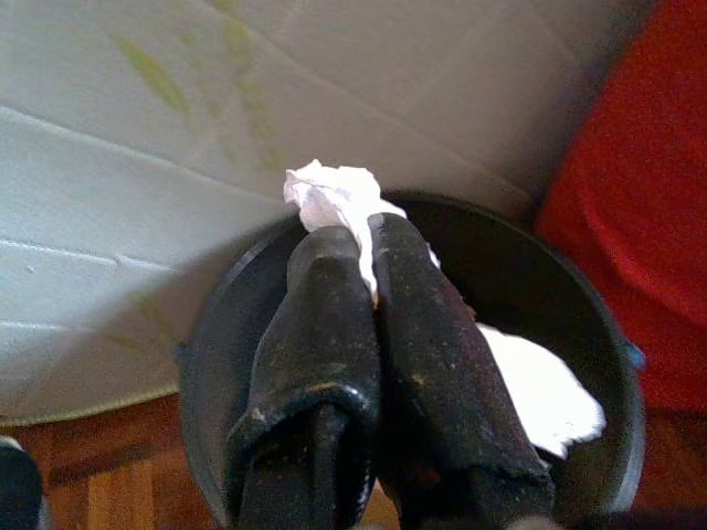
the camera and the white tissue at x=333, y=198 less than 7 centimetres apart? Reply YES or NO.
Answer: NO
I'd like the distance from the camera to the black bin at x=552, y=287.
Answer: ~33.3 centimetres
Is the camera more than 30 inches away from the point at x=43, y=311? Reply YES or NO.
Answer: NO
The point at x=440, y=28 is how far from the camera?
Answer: ~26.7 centimetres
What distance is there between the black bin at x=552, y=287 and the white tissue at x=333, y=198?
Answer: ~28.4 centimetres
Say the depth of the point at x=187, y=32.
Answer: ~22.5 centimetres
